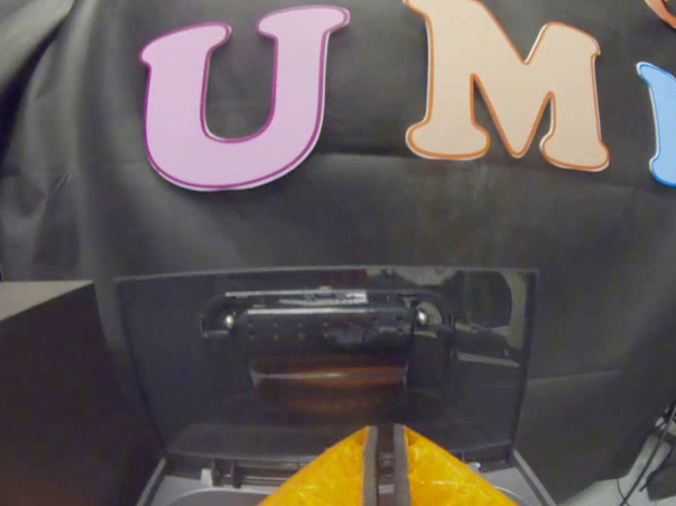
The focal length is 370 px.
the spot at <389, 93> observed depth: 41.1 cm
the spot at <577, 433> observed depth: 49.8 cm
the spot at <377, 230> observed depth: 44.0 cm
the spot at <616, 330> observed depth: 46.4 cm
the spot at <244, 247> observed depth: 44.6 cm
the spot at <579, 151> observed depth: 41.5 cm
